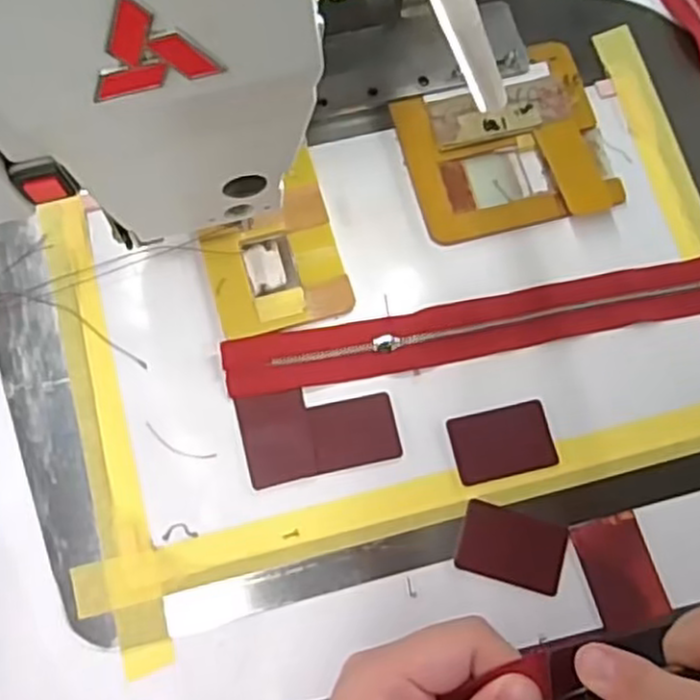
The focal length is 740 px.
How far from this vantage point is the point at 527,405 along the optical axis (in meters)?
0.39

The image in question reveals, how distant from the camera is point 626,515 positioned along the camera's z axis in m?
0.37

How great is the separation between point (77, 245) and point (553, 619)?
0.32m

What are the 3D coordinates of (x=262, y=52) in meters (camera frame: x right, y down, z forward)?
(-0.026, -0.086, 0.215)

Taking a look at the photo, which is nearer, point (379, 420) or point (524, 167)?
point (379, 420)

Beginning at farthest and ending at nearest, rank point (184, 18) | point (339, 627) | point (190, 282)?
point (190, 282), point (339, 627), point (184, 18)

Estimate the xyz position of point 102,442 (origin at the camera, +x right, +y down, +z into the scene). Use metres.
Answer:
(-0.127, 0.048, 0.379)

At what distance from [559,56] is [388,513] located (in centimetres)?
28.8

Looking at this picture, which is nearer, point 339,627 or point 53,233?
point 339,627

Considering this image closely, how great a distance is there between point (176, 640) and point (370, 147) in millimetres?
282

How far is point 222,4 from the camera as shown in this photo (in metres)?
0.20

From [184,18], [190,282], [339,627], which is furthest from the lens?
[190,282]

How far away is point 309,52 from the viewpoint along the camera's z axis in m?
0.22

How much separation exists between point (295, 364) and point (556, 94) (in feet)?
0.73

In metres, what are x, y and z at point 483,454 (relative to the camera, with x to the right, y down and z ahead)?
(0.068, 0.053, 0.379)

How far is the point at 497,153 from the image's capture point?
1.398ft

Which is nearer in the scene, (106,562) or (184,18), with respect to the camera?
(184,18)

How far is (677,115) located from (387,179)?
180 millimetres

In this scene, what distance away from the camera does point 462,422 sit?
15.10 inches

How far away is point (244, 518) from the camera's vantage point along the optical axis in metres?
0.37

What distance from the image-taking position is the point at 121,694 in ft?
1.14

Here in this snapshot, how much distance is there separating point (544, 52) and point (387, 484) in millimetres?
274

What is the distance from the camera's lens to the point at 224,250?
1.318 feet
